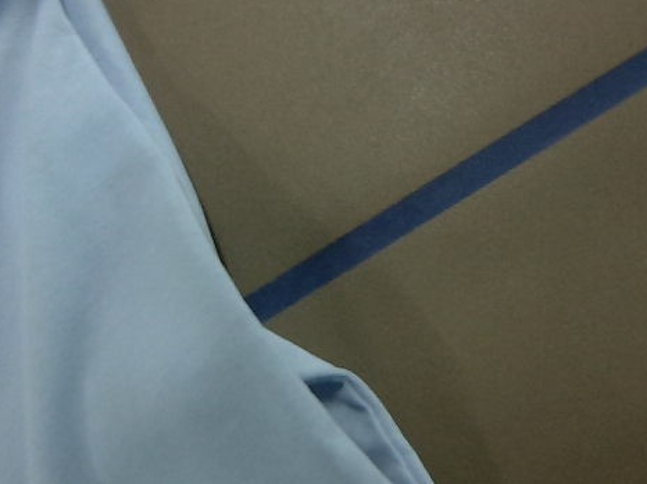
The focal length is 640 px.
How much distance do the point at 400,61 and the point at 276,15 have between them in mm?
47

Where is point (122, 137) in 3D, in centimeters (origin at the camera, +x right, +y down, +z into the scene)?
(-6.5, -3.4, 21.3)

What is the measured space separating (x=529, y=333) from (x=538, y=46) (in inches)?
3.50

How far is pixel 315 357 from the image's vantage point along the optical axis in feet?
0.626

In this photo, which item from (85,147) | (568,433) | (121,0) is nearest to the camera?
(568,433)

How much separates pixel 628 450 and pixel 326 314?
0.090 meters

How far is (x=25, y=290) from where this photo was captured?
21.0 centimetres

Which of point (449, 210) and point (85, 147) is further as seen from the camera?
point (85, 147)

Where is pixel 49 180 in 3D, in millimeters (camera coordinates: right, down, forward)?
(-90, -20, 218)

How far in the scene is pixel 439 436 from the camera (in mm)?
177

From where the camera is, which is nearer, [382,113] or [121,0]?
[382,113]

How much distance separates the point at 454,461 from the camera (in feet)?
0.574

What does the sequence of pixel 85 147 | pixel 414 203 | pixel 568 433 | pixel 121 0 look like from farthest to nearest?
pixel 121 0 → pixel 85 147 → pixel 414 203 → pixel 568 433

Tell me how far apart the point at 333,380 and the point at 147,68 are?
128 millimetres

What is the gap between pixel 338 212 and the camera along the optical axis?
0.646 ft

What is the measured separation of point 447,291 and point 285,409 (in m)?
0.057

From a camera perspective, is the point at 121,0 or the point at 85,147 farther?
the point at 121,0

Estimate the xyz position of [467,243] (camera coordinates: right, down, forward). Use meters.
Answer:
(0.042, 0.000, 0.184)

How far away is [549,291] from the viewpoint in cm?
17.5

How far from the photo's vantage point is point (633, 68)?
0.613ft

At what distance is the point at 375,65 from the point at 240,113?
0.047 metres

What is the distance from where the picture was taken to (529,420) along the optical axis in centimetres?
17.1

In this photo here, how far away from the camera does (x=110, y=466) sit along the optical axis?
0.629 feet
